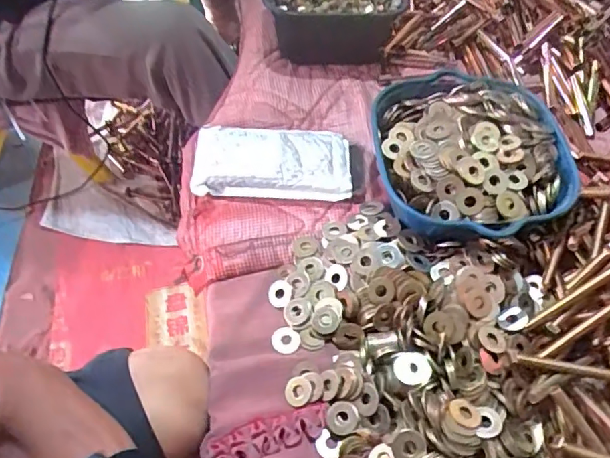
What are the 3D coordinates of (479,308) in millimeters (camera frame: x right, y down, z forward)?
(148, 67, 453)

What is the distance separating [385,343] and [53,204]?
0.859 meters

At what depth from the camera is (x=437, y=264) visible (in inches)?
19.09

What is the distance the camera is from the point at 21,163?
121.7 cm

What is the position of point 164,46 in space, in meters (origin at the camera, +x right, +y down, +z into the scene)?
(-0.198, -0.257, 0.754)

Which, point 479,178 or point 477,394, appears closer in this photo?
point 477,394

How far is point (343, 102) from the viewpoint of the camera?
627 mm

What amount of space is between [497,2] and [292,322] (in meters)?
0.487

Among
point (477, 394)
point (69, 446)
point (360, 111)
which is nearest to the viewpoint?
point (69, 446)

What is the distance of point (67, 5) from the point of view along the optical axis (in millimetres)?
779

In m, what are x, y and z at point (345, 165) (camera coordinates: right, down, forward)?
(0.042, -0.066, 0.560)

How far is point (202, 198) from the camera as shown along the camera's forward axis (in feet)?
1.778

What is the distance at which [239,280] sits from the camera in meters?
0.507

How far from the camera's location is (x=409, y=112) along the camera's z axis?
0.554 meters

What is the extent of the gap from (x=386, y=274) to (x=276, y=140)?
7.78 inches

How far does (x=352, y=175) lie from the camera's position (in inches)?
21.78

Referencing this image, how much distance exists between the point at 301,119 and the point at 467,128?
0.630 feet

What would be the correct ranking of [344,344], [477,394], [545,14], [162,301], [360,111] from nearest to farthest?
[477,394] < [344,344] < [360,111] < [545,14] < [162,301]

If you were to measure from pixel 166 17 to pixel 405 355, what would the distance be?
56.9 cm

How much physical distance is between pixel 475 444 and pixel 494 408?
3.9 cm

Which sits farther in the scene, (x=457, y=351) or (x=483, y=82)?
(x=483, y=82)

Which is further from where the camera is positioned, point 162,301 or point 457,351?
point 162,301

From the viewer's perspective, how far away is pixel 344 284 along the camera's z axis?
0.490 m
